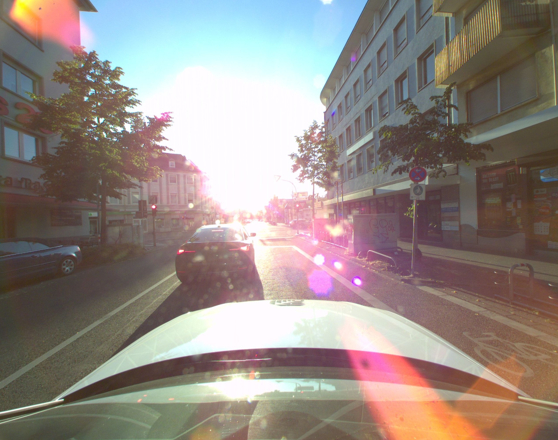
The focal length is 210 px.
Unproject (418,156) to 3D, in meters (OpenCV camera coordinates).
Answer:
(3.91, -1.74, 5.86)

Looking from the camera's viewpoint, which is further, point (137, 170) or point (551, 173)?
point (137, 170)

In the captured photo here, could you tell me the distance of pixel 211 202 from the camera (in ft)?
173

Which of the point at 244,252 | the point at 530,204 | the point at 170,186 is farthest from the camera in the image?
the point at 170,186

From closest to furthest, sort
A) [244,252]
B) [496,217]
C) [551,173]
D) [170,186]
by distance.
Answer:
[244,252] → [551,173] → [496,217] → [170,186]

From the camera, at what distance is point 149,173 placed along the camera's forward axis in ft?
34.8

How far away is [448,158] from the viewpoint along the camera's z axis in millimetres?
5147

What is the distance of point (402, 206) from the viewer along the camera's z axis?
13.0m

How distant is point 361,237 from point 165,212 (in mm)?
37967

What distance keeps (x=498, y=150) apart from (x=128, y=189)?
57.4 ft

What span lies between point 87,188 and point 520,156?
17.6 m

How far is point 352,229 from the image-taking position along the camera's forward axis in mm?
8867

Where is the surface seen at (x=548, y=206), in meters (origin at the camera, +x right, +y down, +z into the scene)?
(8.39, -0.42, 6.43)

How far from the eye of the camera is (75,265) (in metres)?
7.52

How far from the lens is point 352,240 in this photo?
8.83 meters

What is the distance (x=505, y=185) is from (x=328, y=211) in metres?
51.3

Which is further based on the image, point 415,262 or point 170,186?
point 170,186

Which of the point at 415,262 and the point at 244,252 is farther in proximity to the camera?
the point at 415,262

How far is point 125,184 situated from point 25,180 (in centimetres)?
387

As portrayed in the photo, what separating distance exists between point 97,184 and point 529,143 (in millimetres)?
17573

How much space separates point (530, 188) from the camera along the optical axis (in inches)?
266

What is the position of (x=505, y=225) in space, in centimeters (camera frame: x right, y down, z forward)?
(833, 18, 762)

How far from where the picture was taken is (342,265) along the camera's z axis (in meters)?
7.04
